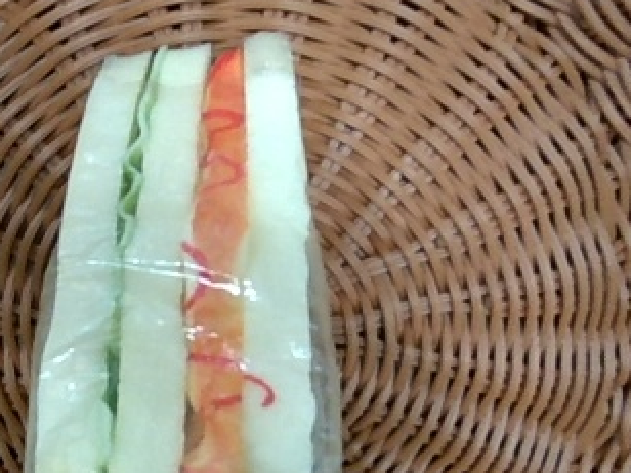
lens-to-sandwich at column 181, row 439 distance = 5.2 inches.
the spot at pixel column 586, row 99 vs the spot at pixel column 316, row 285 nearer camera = The spot at pixel column 316, row 285.
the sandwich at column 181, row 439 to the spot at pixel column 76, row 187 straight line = 2.3 inches.
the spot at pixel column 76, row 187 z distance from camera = 6.3 inches.
